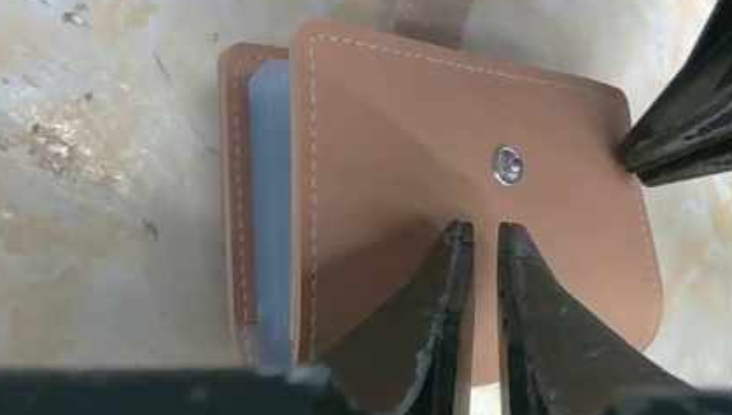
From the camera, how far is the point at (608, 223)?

180 mm

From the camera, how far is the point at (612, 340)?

88 mm

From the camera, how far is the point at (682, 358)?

231 mm

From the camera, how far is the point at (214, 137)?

162 mm

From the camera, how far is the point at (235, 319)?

159 mm

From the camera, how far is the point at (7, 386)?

38 mm

